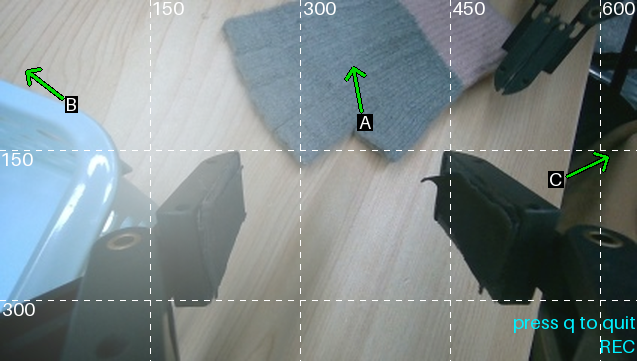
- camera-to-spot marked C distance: 0.236 meters
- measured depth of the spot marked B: 0.160 meters
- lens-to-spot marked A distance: 0.182 meters
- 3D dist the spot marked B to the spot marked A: 0.165 meters
